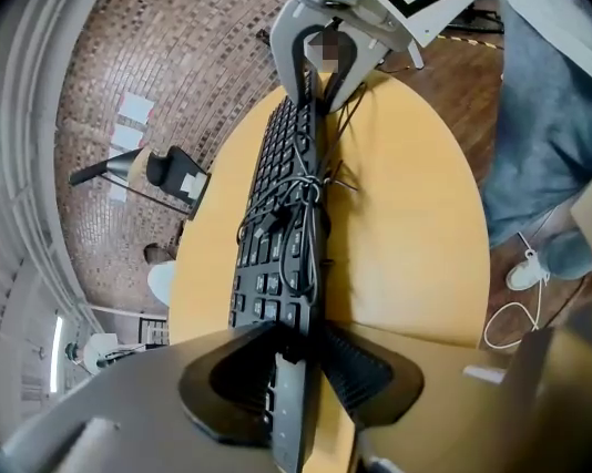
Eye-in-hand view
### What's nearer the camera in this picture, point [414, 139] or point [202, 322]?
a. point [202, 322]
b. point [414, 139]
b. point [414, 139]

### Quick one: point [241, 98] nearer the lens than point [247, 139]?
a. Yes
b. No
b. No

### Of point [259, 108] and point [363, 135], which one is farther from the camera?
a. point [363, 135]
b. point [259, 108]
b. point [259, 108]

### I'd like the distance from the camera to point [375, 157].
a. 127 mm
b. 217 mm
a. 127 mm

